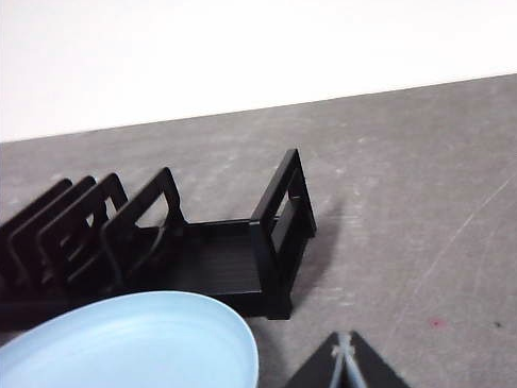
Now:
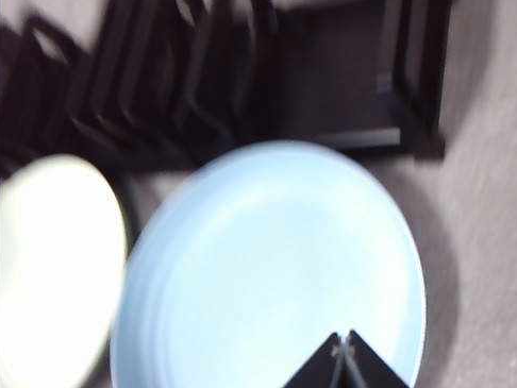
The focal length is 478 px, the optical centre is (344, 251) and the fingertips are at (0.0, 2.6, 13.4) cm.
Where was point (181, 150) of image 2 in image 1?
[66, 298]
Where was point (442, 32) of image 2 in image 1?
[298, 250]
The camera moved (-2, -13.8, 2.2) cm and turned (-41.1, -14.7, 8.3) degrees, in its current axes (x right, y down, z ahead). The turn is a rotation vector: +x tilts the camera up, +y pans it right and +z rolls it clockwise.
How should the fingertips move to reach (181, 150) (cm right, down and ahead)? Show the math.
Same point in image 1: (66, 298)
Lens distortion: small
With the camera's turn undone = (66, 298) rotated by (41.1, 14.7, -8.3) degrees = (166, -34)
Shift in y = -34 − 150 = -184 px
Pixels from centre = -34 − 251 = -285 px
Depth = (focal length × move down − pixels from centre × move ahead) ÷ shift = (478 × (-13.8) − (-285) × 2.2) ÷ (-184) = (-6596.4 − (-627)) ÷ (-184) = -5969.4 ÷ (-184) = 32.4 cm
Right of the camera = (x − centre x) × depth ÷ focal length = (181 − 344) × 32.4 ÷ 478 = -11.0 cm
Down from the camera = (y − centre y) × depth ÷ focal length = (150 − 251) × 32.4 ÷ 478 = -6.8 cm
From the fingertips = (right, down, depth) − fingertips = (-11.0, -6.8, 32.4) − (0.0, 2.6, 13.4) = (-11.0, -9.4, 19.0) cm
Between the fingers? no
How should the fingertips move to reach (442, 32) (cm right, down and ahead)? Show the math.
Same point in image 1: (298, 250)
Lens distortion: small
With the camera's turn undone = (298, 250) rotated by (41.1, 14.7, -8.3) degrees = (401, -171)
Shift in y = -171 − 32 = -203 px
Pixels from centre = -171 − 251 = -422 px
Depth = (focal length × move down − pixels from centre × move ahead) ÷ shift = (478 × (-13.8) − (-422) × 2.2) ÷ (-203) = (-6596.4 − (-928.4)) ÷ (-203) = -5668 ÷ (-203) = 27.9 cm
Right of the camera = (x − centre x) × depth ÷ focal length = (442 − 344) × 27.9 ÷ 478 = 5.7 cm
Down from the camera = (y − centre y) × depth ÷ focal length = (32 − 251) × 27.9 ÷ 478 = -12.8 cm
From the fingertips = (right, down, depth) − fingertips = (5.7, -12.8, 27.9) − (0.0, 2.6, 13.4) = (5.7, -15.4, 14.5) cm
Between the fingers? no
